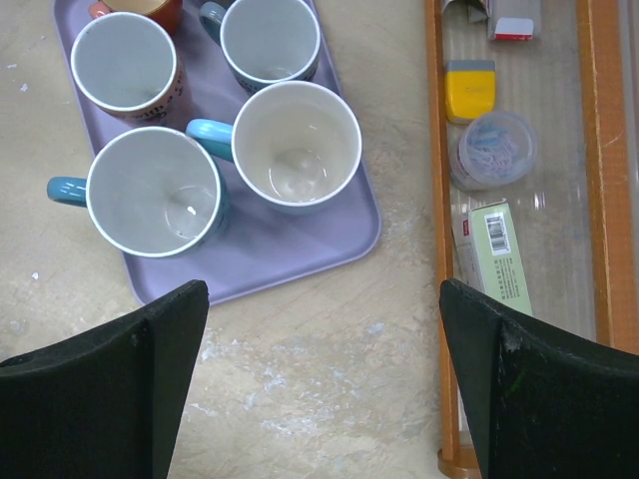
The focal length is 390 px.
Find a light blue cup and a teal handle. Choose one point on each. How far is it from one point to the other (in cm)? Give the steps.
Light blue cup: at (292, 144), depth ≈ 32.9 cm
Teal handle: at (67, 190), depth ≈ 24.9 cm
Gap in the image plane ≈ 14.6 cm
Depth gap = 32.9 − 24.9 = 8.0 cm
Total distance = √(gap in the image plane² + depth gap²) = √(14.6² + 8.0²) = 16.6 cm
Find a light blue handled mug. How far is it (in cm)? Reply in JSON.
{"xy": [270, 40], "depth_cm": 30.9}
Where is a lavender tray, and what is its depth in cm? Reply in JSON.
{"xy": [270, 248], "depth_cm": 34.6}
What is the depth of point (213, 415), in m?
0.337
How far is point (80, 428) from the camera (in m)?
0.073
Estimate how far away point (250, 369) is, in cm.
34.2
